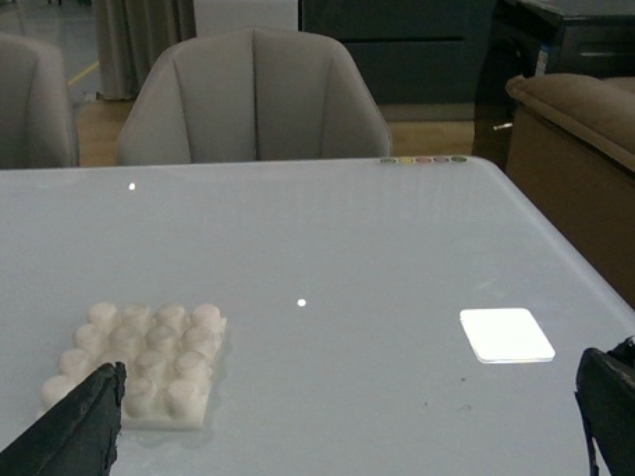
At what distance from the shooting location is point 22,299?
0.56 m

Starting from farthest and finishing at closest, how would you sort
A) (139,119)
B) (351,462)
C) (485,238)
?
(139,119) → (485,238) → (351,462)

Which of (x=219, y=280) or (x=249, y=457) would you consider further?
(x=219, y=280)

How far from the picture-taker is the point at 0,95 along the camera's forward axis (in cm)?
99.2

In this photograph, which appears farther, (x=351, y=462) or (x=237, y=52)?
(x=237, y=52)

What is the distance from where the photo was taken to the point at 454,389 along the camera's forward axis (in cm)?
47.4

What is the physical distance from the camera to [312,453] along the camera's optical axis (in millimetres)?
413

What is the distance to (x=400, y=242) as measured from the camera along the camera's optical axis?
2.253 ft

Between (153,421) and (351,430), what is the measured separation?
0.508ft

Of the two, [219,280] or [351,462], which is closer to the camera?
[351,462]

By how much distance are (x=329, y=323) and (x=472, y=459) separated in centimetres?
18.8

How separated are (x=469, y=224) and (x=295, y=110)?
0.43 m

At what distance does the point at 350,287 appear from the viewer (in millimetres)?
601

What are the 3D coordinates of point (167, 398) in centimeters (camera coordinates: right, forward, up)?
(-12.0, 43.6, -12.9)

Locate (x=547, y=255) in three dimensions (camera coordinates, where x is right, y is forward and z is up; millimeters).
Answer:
(268, 663, -20)

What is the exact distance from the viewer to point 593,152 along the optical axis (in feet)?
4.25

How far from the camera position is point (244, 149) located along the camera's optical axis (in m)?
1.04

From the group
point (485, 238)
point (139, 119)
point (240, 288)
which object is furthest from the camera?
point (139, 119)

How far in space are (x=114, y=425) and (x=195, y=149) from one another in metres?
0.97

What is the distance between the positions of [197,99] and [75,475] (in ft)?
3.24

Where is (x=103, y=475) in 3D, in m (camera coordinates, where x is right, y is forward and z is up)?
(-0.035, 0.089, -0.039)

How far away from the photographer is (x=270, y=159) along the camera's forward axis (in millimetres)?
1043

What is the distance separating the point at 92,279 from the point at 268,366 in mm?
245
